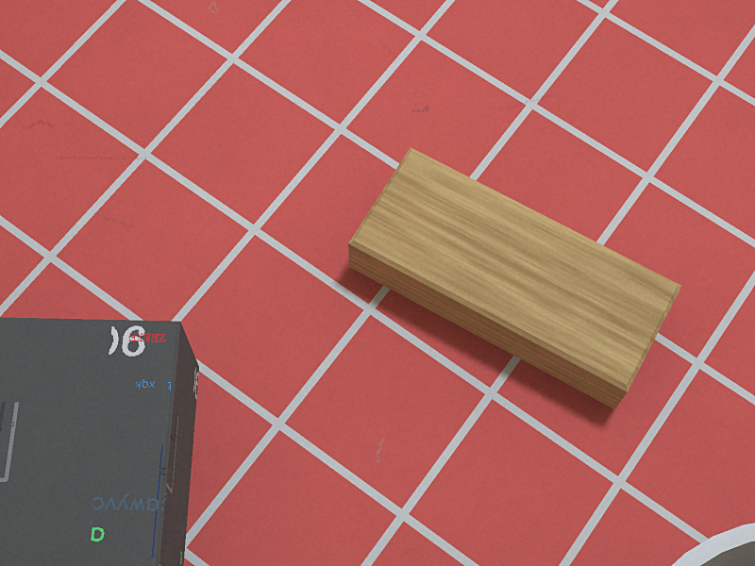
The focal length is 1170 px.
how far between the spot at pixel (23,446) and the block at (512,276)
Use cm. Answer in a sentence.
The segment joining the spot at pixel (23,446) and the block at (512,276) has a length of 13.0 centimeters.
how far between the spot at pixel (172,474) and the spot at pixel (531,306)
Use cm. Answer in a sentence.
The segment joining the spot at pixel (172,474) and the spot at pixel (531,306) has a length of 10.2 centimeters.
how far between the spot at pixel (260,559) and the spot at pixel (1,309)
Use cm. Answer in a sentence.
The segment joining the spot at pixel (260,559) and the spot at pixel (1,309) has a length of 10.1 centimeters.
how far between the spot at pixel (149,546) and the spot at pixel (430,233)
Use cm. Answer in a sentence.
The segment joining the spot at pixel (149,546) and the spot at pixel (430,233) has a length of 11.0 centimeters.
